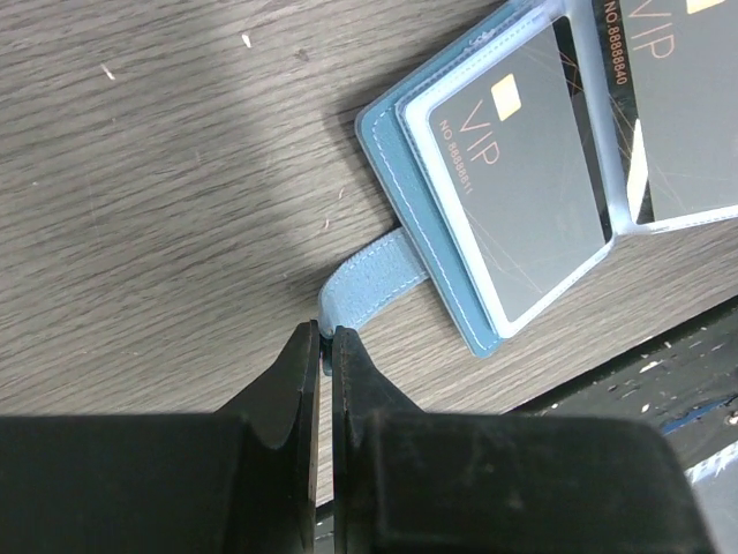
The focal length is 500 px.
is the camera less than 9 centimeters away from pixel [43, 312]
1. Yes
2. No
2. No
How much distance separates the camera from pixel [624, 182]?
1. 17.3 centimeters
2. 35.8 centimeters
1. 17.3 centimeters
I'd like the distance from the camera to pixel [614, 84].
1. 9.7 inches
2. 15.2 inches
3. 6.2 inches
3. 6.2 inches
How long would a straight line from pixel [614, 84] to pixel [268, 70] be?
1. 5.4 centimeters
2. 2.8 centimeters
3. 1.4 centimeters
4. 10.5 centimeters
4. 10.5 centimeters
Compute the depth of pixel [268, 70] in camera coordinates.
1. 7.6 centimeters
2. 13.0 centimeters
2. 13.0 centimeters
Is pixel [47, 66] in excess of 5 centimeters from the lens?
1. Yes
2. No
1. Yes
